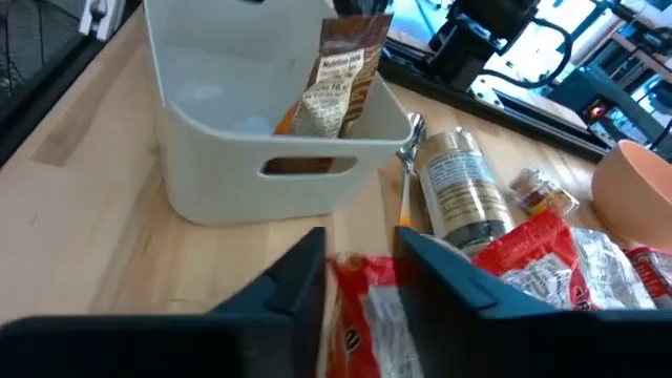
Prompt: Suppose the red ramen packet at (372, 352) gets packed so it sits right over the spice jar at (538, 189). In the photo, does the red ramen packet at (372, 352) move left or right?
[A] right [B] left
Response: A

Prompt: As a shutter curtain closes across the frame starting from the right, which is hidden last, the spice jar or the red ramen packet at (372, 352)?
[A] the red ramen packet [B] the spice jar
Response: A

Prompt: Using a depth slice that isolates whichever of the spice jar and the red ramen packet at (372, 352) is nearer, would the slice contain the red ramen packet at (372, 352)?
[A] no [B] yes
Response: B

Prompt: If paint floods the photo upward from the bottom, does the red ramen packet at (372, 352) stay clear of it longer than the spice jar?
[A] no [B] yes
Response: A

